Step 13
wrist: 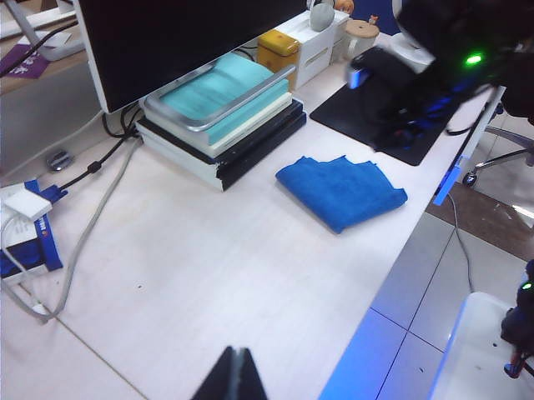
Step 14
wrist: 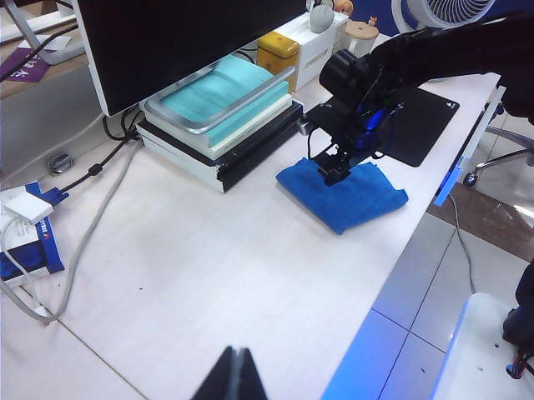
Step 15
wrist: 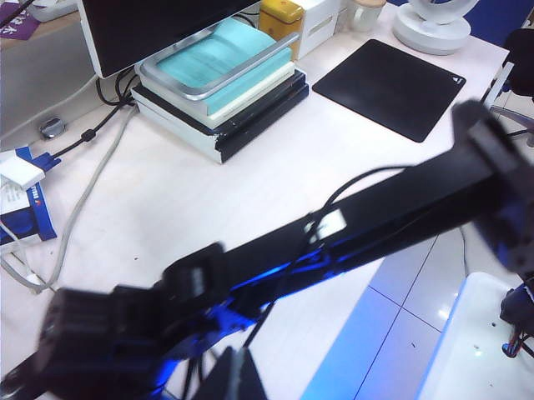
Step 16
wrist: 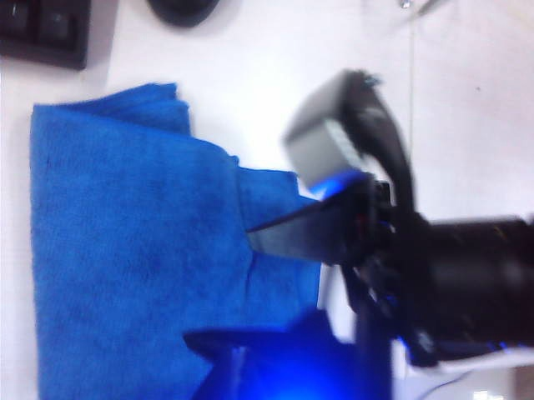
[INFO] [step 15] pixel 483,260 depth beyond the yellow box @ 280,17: 75.9 cm
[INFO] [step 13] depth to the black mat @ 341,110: 91.5 cm
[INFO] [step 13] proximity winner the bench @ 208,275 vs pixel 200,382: pixel 200,382
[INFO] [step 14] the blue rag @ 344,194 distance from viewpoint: 69.6 cm
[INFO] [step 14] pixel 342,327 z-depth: 54.2 cm
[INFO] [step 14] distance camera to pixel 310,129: 65.6 cm
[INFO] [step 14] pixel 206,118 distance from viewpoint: 69.2 cm
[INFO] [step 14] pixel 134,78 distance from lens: 54.3 cm
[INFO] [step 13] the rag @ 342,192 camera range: 69.9 cm
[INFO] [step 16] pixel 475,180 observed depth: 40.2 cm
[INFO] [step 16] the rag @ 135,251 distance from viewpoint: 22.0 cm
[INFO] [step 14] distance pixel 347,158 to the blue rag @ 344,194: 10.0 cm
